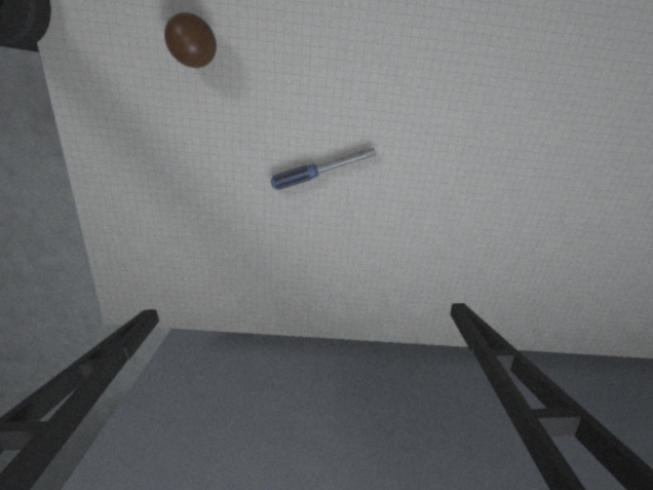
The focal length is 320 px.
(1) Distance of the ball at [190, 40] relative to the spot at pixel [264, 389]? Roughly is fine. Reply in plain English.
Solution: Approximately 52 centimeters.
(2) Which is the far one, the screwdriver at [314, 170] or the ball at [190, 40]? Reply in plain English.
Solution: The screwdriver is deeper.
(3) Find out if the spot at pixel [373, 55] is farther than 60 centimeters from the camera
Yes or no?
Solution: no
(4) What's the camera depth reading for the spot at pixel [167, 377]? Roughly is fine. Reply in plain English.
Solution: Approximately 58 centimeters.
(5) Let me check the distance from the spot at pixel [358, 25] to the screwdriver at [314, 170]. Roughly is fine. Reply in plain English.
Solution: Just about 14 centimeters.
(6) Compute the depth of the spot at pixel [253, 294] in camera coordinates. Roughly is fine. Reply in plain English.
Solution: 42 centimeters from the camera.
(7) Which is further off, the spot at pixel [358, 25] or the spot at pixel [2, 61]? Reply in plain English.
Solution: The spot at pixel [2, 61], by depth.
